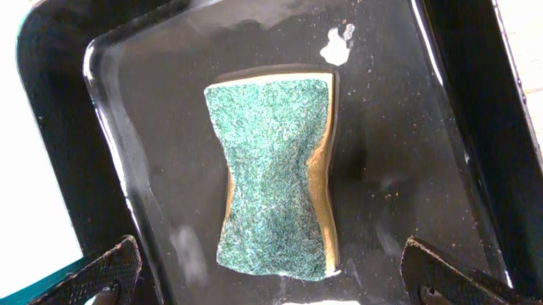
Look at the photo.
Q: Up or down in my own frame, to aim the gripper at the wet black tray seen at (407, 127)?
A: up
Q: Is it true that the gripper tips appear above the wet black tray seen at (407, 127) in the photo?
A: no
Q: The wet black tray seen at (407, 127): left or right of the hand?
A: right
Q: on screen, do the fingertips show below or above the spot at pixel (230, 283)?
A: above
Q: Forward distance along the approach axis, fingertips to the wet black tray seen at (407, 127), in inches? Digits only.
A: 2.0
